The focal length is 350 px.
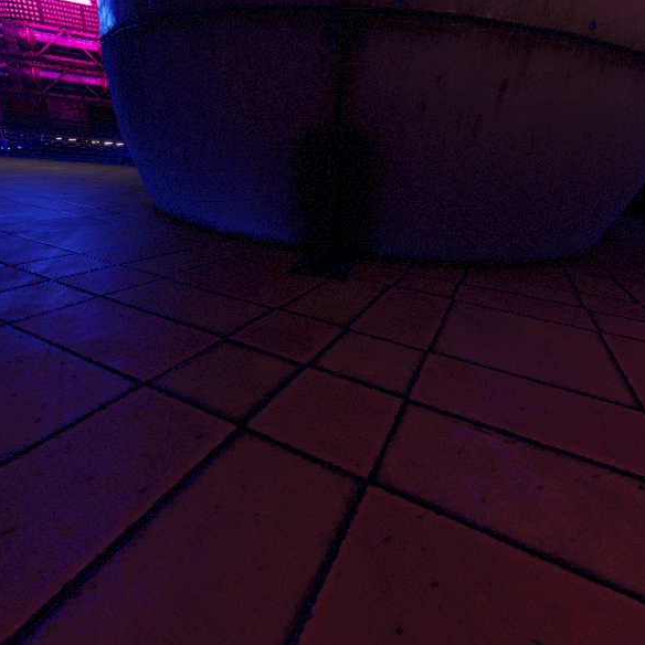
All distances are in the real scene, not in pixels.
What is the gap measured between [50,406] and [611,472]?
1822mm

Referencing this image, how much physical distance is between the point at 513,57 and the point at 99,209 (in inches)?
180

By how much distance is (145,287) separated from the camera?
221cm

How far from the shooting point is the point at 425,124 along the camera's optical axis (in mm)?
2540

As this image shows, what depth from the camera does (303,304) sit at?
7.10 feet

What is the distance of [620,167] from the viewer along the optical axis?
3.10 metres

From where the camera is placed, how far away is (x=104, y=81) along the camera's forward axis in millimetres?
30139

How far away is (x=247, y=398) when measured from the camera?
1307mm

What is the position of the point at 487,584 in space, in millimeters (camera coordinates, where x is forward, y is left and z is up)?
(778, -365, -578)

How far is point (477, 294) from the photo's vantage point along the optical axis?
2.60 metres

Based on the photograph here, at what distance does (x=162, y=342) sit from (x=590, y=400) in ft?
6.12

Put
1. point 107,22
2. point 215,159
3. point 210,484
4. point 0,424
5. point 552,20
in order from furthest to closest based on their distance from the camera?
point 107,22 > point 215,159 > point 552,20 > point 0,424 > point 210,484

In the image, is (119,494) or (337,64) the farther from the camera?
(337,64)

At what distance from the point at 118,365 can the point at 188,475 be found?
2.24 ft

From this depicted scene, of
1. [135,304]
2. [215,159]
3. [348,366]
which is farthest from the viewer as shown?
[215,159]

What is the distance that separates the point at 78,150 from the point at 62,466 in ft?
99.7

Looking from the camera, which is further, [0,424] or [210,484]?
[0,424]

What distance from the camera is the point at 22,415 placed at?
1148mm

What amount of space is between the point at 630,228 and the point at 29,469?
10.6 m

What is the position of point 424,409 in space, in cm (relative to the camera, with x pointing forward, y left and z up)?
(132, -39, -33)

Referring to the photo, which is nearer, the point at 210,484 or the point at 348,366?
the point at 210,484

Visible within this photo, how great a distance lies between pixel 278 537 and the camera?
0.85 meters

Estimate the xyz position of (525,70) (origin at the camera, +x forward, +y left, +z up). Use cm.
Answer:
(239, -141, 176)
